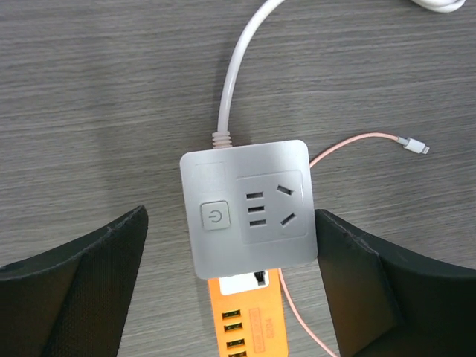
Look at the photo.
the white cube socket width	58 millimeters
